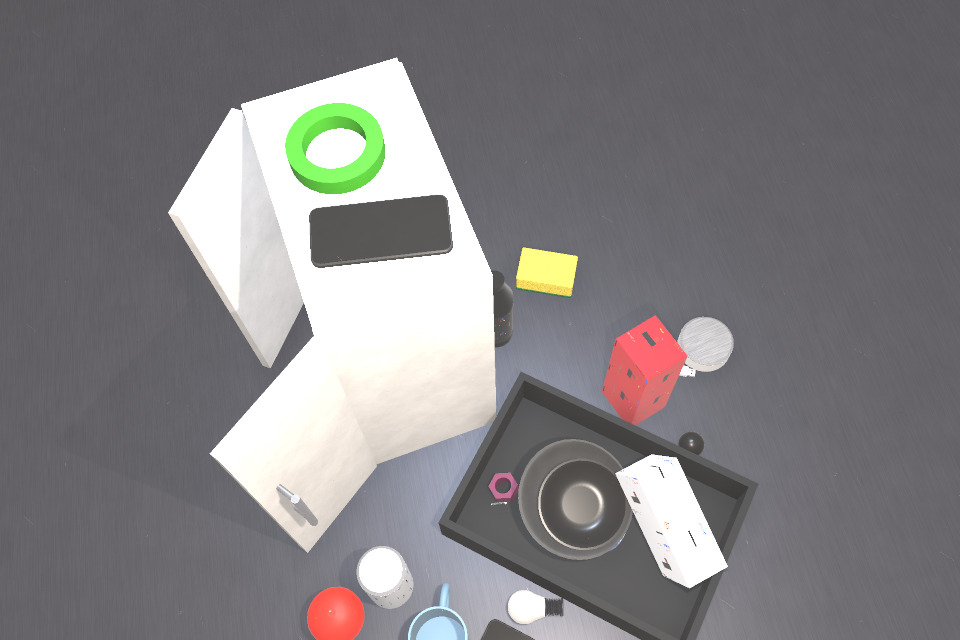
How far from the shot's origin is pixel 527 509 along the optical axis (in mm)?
1284

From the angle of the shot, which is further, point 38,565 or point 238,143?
point 38,565

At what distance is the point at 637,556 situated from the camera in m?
1.326

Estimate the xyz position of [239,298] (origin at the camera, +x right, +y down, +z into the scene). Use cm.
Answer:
(-34.0, -3.0, 128.1)

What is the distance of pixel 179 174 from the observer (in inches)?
64.83

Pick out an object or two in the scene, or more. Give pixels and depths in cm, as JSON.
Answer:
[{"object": "box", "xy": [643, 371], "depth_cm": 123.7}, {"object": "can", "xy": [706, 343], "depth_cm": 143.6}]

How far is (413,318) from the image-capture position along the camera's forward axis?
1016 millimetres

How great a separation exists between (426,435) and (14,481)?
2.118 feet

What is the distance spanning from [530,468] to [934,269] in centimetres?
78.8

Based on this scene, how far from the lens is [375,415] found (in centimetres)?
122.5

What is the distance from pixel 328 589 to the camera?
49.87 inches

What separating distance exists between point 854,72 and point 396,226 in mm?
1108

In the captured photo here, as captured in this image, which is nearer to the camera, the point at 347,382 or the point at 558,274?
the point at 347,382

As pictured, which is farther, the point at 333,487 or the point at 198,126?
the point at 198,126

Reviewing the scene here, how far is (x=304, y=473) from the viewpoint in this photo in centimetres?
115.0

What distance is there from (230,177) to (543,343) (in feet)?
1.901

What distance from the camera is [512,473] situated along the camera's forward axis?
138.5 cm

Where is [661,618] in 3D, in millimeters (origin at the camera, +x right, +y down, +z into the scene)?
(258, 424, 1288)
